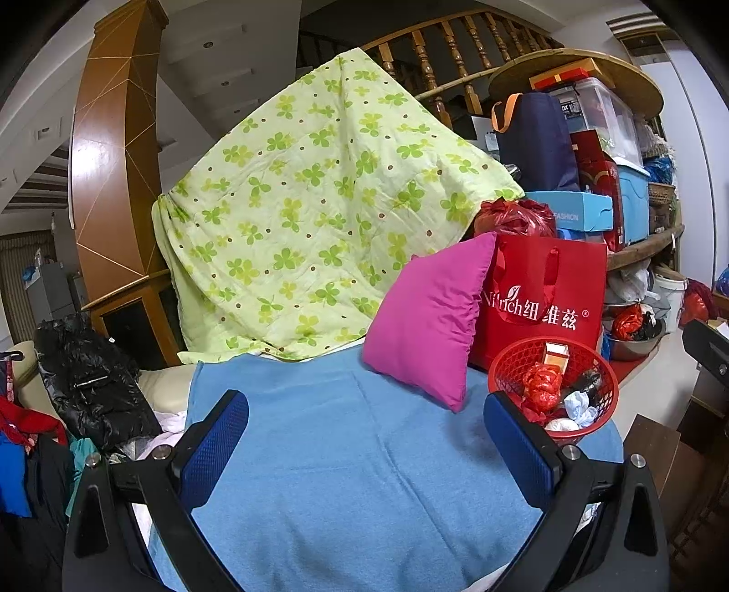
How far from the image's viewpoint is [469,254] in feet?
1.892

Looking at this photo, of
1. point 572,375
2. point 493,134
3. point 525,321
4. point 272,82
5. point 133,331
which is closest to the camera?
point 572,375

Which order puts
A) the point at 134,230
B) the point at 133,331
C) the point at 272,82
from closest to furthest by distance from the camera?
the point at 134,230
the point at 133,331
the point at 272,82

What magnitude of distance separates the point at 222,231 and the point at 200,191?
0.233 m

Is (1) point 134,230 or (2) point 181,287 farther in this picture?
(2) point 181,287

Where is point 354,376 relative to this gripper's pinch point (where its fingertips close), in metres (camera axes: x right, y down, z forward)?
(-0.025, 0.142, 0.634)

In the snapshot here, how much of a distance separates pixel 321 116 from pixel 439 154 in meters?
0.636

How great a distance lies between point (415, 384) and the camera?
24.39 inches

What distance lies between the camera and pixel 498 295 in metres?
0.575

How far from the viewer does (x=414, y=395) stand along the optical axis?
2.049ft

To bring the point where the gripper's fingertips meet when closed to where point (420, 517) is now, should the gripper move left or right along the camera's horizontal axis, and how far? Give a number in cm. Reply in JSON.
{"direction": "right", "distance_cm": 8.4}

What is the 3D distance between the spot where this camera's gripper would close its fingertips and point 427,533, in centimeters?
33.9

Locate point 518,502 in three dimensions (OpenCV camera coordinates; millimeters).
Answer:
(236, 290, 306)

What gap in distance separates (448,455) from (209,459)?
46.2 centimetres

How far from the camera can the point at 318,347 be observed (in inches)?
40.28

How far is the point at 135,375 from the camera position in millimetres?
771

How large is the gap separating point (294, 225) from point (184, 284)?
55.1cm

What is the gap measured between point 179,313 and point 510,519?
1332 mm

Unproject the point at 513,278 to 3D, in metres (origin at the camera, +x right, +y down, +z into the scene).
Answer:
(0.319, -0.072, 0.535)

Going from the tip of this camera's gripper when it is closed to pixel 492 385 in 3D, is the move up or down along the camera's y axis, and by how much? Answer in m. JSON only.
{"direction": "down", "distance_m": 0.078}

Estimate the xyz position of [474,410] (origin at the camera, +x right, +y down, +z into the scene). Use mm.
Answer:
(232, 205, 533)

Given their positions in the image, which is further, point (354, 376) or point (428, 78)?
point (428, 78)

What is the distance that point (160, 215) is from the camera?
949 millimetres

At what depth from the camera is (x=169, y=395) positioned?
0.746 m

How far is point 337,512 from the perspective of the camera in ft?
1.203

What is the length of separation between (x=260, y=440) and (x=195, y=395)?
0.315 metres

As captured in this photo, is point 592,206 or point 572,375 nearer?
point 572,375
